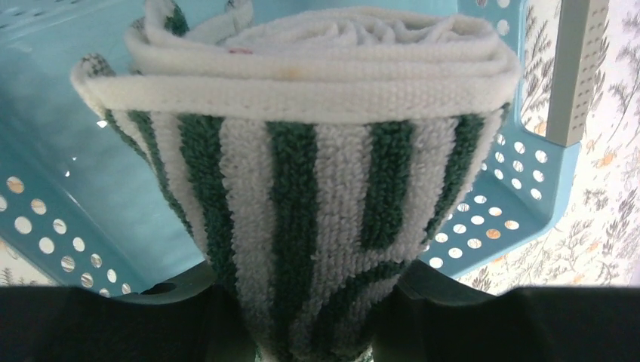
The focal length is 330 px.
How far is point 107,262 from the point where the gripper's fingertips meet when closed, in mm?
144

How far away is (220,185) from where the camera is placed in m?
0.063

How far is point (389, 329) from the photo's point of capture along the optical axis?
86 mm

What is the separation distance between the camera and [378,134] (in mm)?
56

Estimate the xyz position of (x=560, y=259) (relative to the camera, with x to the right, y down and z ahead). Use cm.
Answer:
(29.8, 9.5, 40.1)

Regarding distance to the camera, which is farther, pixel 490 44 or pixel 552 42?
pixel 552 42

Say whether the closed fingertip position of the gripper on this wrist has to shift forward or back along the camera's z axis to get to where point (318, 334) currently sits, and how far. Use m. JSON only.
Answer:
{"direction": "back", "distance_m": 0.064}

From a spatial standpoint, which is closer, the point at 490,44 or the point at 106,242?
the point at 490,44

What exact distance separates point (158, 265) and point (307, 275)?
196mm

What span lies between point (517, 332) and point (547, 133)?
7.67 inches

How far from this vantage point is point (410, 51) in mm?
60

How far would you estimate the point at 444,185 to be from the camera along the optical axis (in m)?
0.065

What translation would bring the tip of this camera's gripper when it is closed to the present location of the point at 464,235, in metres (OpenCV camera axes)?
(0.100, 0.016, 0.071)

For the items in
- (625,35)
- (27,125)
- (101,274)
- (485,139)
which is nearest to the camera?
(485,139)

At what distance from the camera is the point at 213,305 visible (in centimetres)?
6.9

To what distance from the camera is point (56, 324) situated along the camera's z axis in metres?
0.033

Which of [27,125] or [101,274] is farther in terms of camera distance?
[101,274]

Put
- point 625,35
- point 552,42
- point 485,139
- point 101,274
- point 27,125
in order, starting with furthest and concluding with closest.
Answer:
1. point 625,35
2. point 552,42
3. point 101,274
4. point 27,125
5. point 485,139

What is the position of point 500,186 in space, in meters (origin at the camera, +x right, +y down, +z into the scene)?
(0.129, 0.002, 0.232)

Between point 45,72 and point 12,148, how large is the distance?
4.6 cm

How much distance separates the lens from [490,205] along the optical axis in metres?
0.227

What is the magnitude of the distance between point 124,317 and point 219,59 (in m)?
0.042

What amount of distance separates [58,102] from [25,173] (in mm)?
42

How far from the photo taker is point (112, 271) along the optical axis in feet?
0.662

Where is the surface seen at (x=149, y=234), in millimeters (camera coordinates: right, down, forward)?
(-116, 34, 217)

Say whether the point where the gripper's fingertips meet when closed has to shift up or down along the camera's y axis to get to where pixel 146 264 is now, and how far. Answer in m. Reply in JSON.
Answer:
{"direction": "down", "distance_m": 0.037}

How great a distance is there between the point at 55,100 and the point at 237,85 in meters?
0.173
